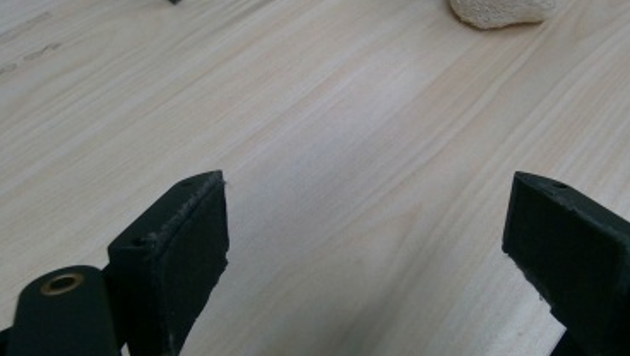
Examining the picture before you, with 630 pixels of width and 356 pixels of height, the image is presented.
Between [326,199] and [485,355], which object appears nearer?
[485,355]

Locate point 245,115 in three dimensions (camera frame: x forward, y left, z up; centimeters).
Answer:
(18.0, 3.3, 3.0)

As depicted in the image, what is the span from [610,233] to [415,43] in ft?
0.512

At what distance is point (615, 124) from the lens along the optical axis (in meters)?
0.169

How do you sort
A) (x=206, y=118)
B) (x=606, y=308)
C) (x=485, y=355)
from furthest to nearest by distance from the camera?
1. (x=206, y=118)
2. (x=485, y=355)
3. (x=606, y=308)

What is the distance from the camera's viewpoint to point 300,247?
151 mm

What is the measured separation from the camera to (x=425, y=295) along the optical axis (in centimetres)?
14.0

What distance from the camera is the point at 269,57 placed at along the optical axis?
196 millimetres

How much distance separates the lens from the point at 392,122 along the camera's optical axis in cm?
17.5

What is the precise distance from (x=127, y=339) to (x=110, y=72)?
0.168 meters

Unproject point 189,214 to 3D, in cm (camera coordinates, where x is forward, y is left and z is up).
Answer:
(7.9, 2.6, -0.8)

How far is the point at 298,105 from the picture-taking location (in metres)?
0.182

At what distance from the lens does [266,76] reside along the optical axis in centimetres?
19.0

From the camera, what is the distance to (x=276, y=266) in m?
0.148

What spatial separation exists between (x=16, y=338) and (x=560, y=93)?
21.6 cm

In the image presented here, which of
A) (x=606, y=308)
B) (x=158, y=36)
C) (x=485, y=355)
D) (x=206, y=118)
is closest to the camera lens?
(x=606, y=308)

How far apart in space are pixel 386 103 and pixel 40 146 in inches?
6.45

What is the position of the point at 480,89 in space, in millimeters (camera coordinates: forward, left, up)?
(181, -83, 44)

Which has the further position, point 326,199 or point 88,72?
point 88,72

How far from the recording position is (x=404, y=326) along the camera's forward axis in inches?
5.35

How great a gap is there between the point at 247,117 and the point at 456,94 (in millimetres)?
103

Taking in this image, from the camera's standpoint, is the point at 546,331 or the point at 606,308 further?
the point at 546,331

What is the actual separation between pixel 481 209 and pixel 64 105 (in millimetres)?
203
